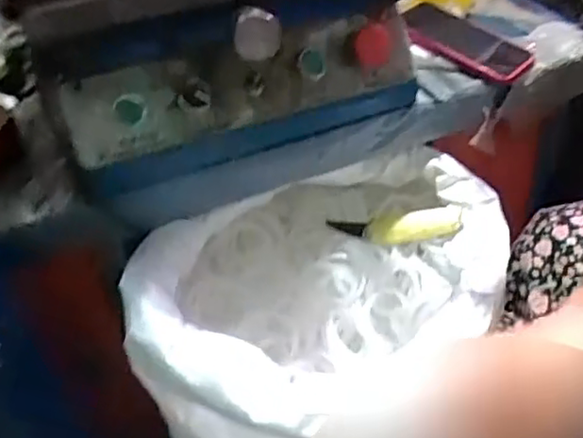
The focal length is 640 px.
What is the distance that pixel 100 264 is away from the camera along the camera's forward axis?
655mm

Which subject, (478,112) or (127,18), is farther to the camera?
(478,112)

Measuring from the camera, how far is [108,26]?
575 mm

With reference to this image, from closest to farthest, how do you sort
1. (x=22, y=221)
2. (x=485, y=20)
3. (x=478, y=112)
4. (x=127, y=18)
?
1. (x=127, y=18)
2. (x=22, y=221)
3. (x=478, y=112)
4. (x=485, y=20)

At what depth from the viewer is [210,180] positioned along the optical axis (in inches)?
25.77

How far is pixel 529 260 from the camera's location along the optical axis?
53.7 cm

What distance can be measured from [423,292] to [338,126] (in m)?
0.20

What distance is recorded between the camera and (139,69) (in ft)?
2.03

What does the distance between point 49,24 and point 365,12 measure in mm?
289

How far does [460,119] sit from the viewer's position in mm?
711

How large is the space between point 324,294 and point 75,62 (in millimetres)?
329

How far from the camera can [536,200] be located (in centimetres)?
96.9

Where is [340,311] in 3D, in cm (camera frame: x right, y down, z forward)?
(5.2, 9.6, 67.3)

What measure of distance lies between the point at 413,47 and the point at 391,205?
0.20m

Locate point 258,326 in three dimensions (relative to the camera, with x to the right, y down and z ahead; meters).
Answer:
(-0.032, 0.106, 0.652)

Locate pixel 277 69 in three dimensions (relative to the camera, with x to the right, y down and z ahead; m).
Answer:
(-0.012, -0.144, 0.619)

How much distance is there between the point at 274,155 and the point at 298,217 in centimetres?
16.5

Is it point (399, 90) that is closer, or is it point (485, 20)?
point (399, 90)

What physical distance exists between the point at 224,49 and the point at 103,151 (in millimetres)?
144

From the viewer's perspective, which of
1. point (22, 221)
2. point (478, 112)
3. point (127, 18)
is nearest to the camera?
point (127, 18)

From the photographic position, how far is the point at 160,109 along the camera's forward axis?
0.60m

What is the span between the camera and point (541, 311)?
1.710 feet
